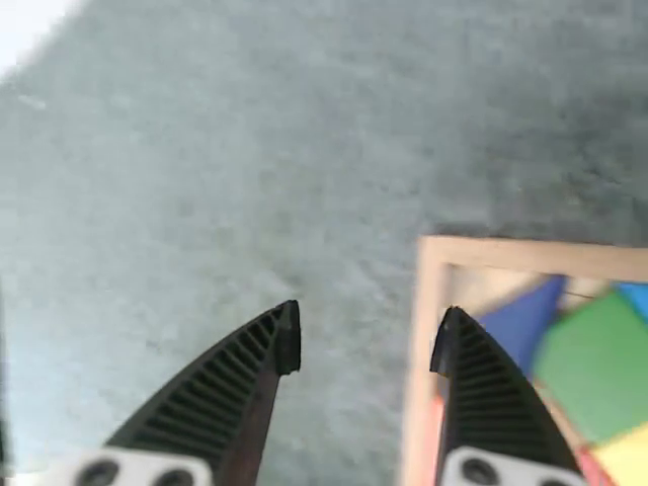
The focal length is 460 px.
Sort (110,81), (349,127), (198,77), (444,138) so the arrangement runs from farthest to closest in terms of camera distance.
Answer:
(110,81) → (198,77) → (349,127) → (444,138)

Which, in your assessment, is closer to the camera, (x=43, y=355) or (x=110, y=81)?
(x=110, y=81)

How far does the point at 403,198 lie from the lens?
0.675ft

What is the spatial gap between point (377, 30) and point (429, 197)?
0.261 ft

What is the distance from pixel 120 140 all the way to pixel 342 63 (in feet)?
0.63

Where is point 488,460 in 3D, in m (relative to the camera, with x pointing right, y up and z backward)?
(0.027, -0.036, -0.075)

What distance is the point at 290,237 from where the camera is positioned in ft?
0.84

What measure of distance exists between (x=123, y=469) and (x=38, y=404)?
0.39 m

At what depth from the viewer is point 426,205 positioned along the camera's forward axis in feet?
0.65

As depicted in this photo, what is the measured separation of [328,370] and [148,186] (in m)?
0.18

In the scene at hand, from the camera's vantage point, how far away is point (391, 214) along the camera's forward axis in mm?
211

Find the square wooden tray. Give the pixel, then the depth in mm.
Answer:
[430, 284], 191 mm

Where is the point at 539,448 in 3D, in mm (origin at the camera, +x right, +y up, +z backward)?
(39, -37, -81)

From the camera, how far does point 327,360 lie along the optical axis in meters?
0.25

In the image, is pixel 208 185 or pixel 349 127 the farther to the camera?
pixel 208 185

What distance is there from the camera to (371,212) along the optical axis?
21.8 centimetres

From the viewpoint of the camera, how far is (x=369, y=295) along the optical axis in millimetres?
224

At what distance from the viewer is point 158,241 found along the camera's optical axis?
31.8 centimetres
